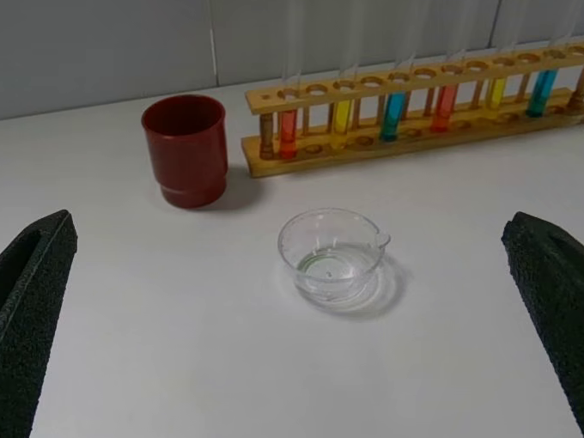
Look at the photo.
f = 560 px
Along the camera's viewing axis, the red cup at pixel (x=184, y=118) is 56.6 cm out.
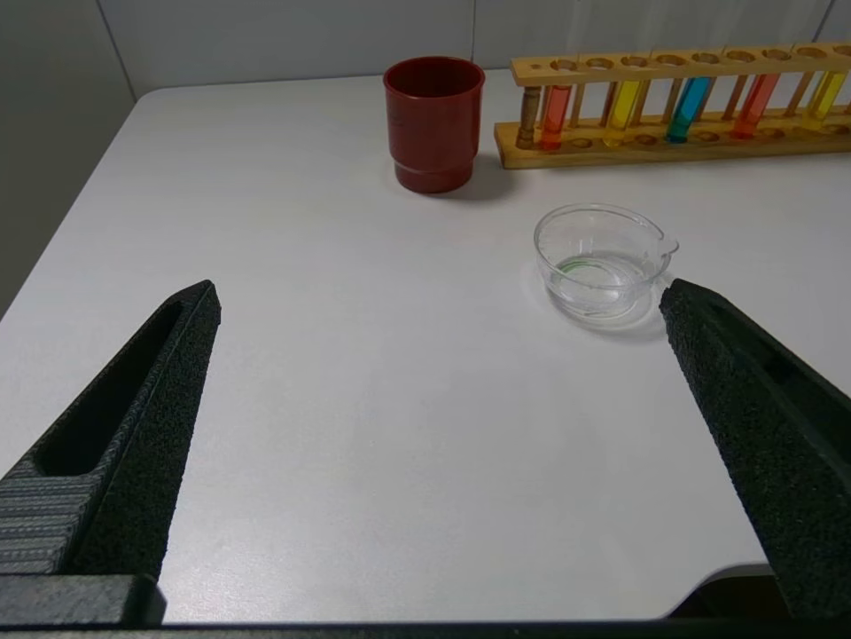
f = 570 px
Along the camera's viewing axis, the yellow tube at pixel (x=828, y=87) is 46.9 cm out.
